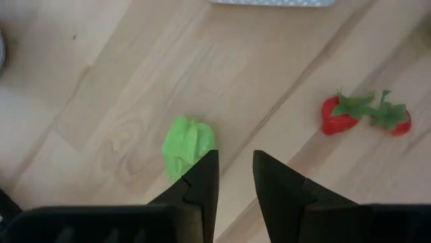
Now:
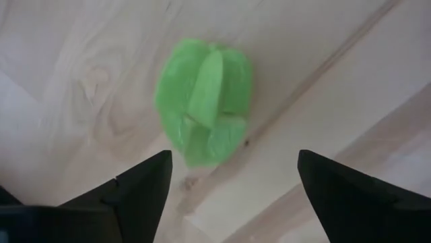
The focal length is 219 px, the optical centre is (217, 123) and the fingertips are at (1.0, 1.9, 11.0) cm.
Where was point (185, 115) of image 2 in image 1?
[178, 158]
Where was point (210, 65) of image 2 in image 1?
[191, 131]
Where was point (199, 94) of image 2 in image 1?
[185, 146]
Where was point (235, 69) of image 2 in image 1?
[203, 133]
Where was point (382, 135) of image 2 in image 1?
[294, 167]
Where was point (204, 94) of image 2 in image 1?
[188, 147]
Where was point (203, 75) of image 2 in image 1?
[187, 137]
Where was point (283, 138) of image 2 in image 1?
[239, 171]
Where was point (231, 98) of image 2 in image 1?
[203, 149]
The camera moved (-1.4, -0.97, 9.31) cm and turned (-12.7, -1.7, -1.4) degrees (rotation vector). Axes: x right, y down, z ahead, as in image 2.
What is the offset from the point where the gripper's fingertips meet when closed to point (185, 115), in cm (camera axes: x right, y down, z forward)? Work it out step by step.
Match in image 1: (178, 158)
Lens distortion: small
Without the rotation = (178, 158) rotated by (12.7, 1.7, 1.4) degrees = (185, 108)
Parallax in y = 108 − 115 = -7 px, too small to triangulate
Depth by eye ≈ 11.0 cm
Right of the camera = (x − centre x) × depth ÷ focal length = (185 − 217) × 11.0 ÷ 219 = -1.6 cm
Down from the camera = (y − centre y) × depth ÷ focal length = (115 − 123) × 11.0 ÷ 219 = -0.4 cm
From the fingertips = (right, down, depth) − fingertips = (-1.6, -0.4, 11.0) − (1.0, 1.9, 11.0) = (-2.6, -2.3, 0.0) cm
Would closing now pinch that exact spot? no
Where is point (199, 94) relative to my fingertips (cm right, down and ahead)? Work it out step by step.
Match in image 1: (185, 146)
Lens distortion: small
Without the rotation = (185, 146) rotated by (12.7, 1.7, 1.4) degrees = (192, 97)
Parallax in x = 192 − 199 = -7 px, too small to triangulate
Depth by eye ≈ 10.2 cm
Right of the camera = (x − centre x) × depth ÷ focal length = (199 − 217) × 10.2 ÷ 219 = -0.8 cm
Down from the camera = (y − centre y) × depth ÷ focal length = (94 − 123) × 10.2 ÷ 219 = -1.4 cm
From the fingertips = (right, down, depth) − fingertips = (-0.8, -1.4, 10.2) − (1.0, 1.9, 11.0) = (-1.8, -3.3, -0.8) cm
Would closing now pinch that exact spot? no
